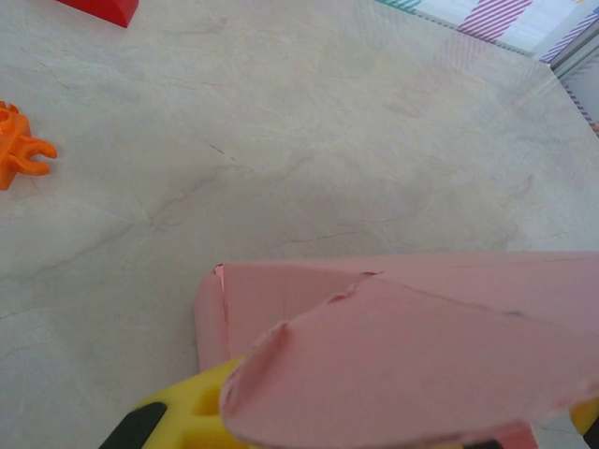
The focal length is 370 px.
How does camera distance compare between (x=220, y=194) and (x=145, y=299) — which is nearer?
(x=145, y=299)

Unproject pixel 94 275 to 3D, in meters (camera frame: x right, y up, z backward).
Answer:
(-0.093, -0.023, -0.170)

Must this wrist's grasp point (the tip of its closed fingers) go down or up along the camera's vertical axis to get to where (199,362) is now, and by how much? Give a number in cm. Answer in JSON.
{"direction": "down", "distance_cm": 2.8}

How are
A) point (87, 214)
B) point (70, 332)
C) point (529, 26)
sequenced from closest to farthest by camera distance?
point (70, 332)
point (87, 214)
point (529, 26)

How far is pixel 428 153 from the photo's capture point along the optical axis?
334mm

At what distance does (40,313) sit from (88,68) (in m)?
0.151

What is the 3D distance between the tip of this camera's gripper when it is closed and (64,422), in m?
0.110

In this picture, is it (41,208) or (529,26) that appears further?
(529,26)

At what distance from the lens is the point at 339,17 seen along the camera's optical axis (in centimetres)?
38.6

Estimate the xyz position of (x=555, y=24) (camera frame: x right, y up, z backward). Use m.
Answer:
(0.413, 0.317, -0.575)

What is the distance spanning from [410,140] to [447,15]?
1.008 ft

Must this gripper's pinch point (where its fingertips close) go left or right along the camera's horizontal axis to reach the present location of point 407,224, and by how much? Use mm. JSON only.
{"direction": "right", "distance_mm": 85}

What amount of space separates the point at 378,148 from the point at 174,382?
0.232 metres

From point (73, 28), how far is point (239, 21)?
0.426ft

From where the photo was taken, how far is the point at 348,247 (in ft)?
0.795

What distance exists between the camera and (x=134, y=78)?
0.768 ft

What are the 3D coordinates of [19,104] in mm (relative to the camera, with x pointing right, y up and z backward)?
(-147, 65, -194)

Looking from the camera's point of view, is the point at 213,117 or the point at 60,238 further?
the point at 213,117

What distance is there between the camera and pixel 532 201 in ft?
1.227

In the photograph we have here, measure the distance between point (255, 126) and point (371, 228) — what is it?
108mm

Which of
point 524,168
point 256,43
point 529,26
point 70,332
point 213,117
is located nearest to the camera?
point 70,332

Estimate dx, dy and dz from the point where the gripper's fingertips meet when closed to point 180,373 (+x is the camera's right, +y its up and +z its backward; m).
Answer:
(-0.053, -0.032, -0.073)

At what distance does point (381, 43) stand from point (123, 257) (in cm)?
35.3

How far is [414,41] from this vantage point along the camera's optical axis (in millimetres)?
433

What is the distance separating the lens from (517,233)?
334mm

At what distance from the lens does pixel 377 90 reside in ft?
1.145

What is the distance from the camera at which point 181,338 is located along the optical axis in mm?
173
